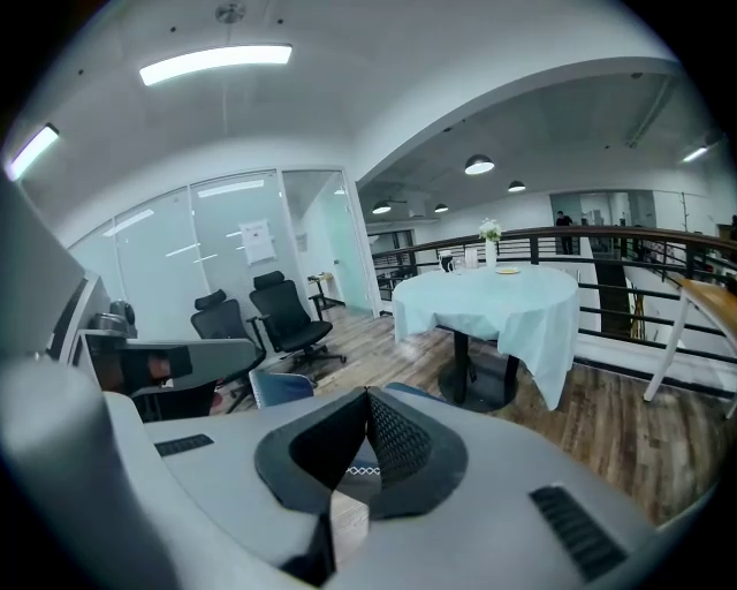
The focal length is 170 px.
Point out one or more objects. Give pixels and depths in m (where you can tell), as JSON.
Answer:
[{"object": "table", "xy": [495, 305], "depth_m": 0.507}, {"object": "blue seat", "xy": [285, 386]}]

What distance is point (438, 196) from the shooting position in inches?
227.47

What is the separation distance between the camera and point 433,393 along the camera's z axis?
3.530 ft

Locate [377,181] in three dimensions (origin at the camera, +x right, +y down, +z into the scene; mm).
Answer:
(262, -3814, 4931)

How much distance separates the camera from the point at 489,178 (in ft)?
13.598

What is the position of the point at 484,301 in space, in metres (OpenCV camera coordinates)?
(0.421, 0.004, 0.566)

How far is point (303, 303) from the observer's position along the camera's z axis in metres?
2.098

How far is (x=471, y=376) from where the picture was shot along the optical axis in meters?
1.092

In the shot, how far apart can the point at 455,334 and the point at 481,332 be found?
14.03 inches

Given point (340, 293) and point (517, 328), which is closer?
point (517, 328)

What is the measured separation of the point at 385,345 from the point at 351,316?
1.324 meters

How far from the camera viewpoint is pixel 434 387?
3.674 feet

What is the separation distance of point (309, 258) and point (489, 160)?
456.1 centimetres

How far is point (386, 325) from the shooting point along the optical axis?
7.879 ft

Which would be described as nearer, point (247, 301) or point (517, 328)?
point (517, 328)

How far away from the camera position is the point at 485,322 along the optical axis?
0.486 m

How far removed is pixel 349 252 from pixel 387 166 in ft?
4.667

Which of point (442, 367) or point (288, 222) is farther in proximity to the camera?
point (288, 222)
